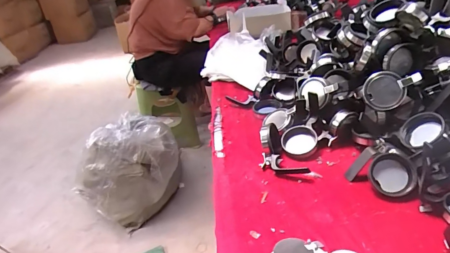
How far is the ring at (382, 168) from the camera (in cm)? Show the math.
Opposite edges: (358, 156), (415, 187)
True span ≈ 11.3 cm
Apparent span = √((415 - 358)² + (187 - 156)²) = 65 px
Focal length ≈ 320 px
Distance = focal length · true span / apparent span = 320 · 11.3 / 65 = 55.6 cm
